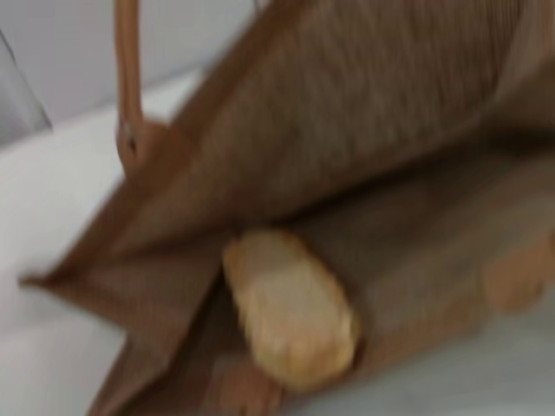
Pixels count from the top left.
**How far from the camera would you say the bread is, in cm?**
approximately 30.5 cm

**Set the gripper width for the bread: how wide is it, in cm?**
approximately 6.5 cm

